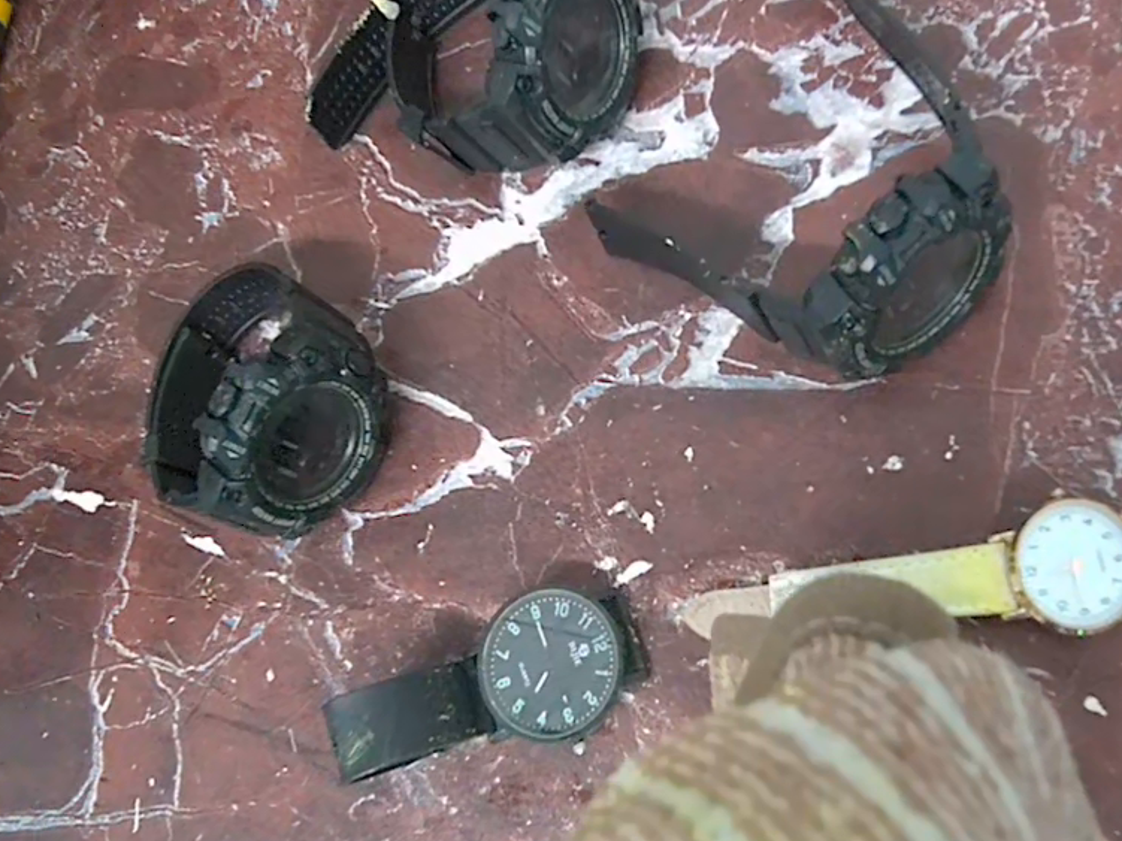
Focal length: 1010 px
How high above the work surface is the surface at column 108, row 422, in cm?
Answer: Its height is 0.0 cm.
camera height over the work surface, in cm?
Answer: It's 27.4 cm up.
